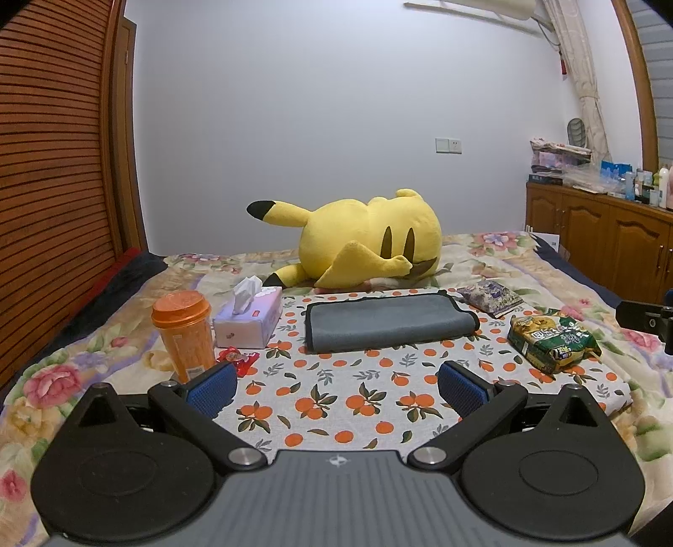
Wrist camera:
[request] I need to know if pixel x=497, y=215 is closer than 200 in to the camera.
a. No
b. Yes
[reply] b. Yes
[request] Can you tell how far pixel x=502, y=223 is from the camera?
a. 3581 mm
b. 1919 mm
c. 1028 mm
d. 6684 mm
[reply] b. 1919 mm
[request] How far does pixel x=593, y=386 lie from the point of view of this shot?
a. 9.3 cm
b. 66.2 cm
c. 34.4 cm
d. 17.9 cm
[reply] c. 34.4 cm
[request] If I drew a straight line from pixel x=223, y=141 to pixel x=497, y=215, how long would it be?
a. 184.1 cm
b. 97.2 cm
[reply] a. 184.1 cm
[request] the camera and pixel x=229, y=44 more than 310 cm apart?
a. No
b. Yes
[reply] a. No
